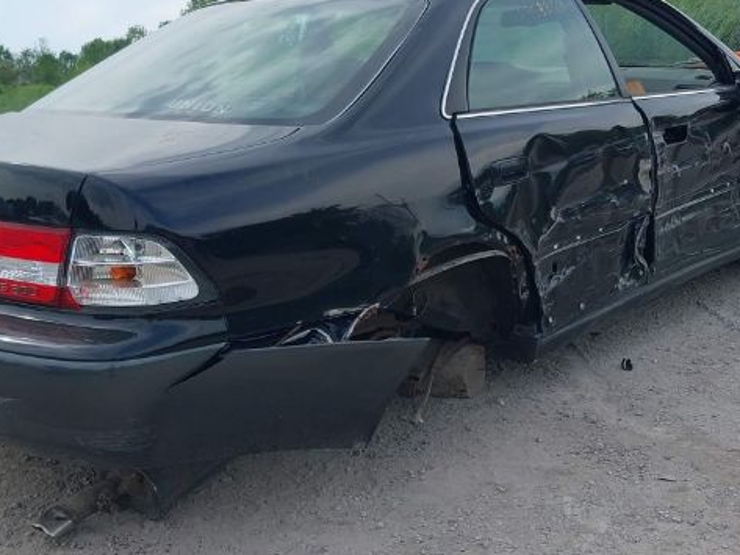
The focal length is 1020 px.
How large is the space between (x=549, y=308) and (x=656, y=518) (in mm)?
791

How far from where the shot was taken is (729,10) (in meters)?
26.9

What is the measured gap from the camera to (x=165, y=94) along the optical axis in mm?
3263

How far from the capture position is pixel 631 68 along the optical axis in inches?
181

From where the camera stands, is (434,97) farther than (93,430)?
Yes

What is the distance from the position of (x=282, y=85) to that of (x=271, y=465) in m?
1.21

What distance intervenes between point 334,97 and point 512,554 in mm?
1348

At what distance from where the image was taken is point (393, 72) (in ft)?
9.88

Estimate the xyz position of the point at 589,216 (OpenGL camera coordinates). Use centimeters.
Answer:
(75, 21, -354)

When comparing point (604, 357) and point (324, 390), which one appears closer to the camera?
point (324, 390)

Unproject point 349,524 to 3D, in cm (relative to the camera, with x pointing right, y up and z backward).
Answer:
(-6, -70, -295)

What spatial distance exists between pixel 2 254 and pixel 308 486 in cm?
119

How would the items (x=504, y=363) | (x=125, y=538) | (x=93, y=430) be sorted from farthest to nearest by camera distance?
(x=504, y=363), (x=125, y=538), (x=93, y=430)

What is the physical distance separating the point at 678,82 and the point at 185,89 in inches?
90.7

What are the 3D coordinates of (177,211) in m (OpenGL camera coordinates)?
(-0.46, 0.16, -2.41)

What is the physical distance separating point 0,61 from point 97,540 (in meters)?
74.6

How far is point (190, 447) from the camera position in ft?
8.32

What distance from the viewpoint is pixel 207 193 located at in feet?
8.11

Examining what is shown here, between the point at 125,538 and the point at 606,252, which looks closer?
the point at 125,538

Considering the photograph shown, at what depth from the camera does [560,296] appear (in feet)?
11.4

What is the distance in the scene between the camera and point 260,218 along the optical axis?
8.30ft

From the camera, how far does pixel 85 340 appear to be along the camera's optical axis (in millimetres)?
2425

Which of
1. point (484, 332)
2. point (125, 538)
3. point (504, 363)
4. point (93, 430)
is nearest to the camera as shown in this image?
point (93, 430)
